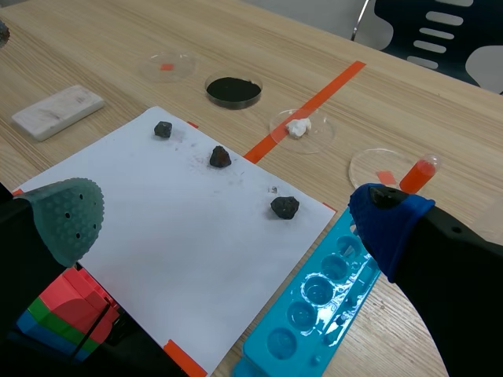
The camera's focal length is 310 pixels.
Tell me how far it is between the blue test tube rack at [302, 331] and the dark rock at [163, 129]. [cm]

29.7

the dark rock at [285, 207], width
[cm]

2.9

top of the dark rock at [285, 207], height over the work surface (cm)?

1.7

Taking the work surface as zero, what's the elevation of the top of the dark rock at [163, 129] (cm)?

1.9

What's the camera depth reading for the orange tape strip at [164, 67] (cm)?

51.4

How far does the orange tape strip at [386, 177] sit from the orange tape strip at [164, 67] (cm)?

39.2

